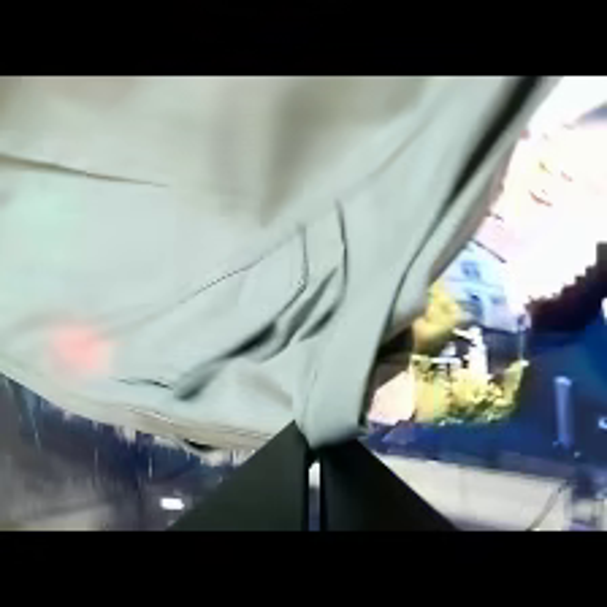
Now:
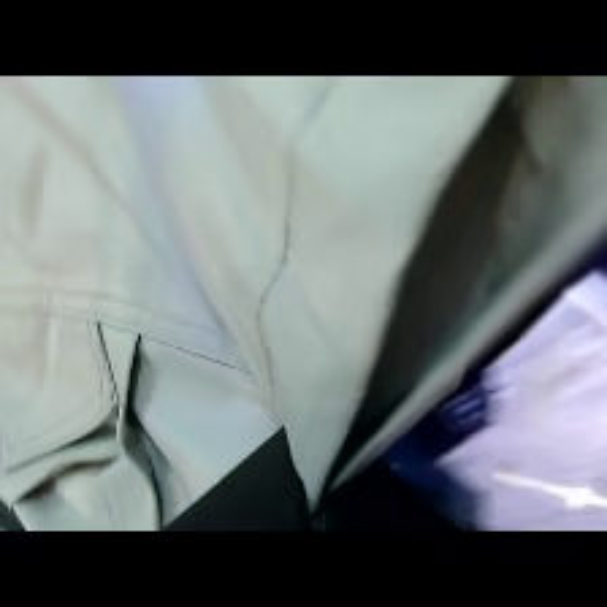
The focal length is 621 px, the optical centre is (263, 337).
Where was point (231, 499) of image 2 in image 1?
on the gripper
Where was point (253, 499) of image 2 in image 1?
on the gripper
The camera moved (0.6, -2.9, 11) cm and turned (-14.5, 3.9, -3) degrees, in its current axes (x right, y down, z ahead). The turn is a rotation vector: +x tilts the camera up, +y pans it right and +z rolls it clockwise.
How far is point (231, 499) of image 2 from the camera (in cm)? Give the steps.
In image 1: it moves with the camera, so can't triangulate
Depth by eye: about 11.4 cm
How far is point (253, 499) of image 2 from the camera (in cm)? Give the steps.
In image 1: it moves with the camera, so can't triangulate
Depth by eye: about 11.4 cm
